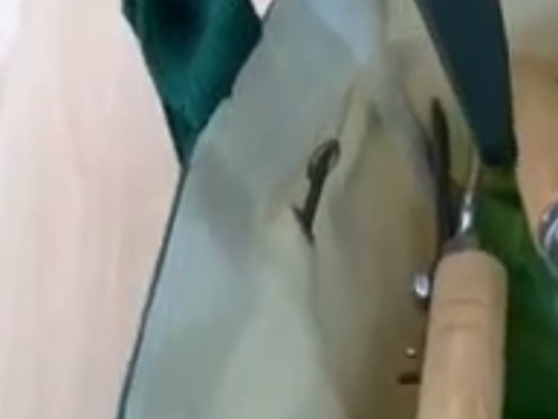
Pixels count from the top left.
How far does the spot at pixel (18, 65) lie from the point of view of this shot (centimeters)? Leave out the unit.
44.5
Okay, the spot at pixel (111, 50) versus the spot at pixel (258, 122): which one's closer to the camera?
spot at pixel (258, 122)
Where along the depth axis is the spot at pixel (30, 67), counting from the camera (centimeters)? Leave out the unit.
44.2
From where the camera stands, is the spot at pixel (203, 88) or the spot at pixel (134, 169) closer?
spot at pixel (203, 88)
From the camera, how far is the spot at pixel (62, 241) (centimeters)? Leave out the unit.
38.1
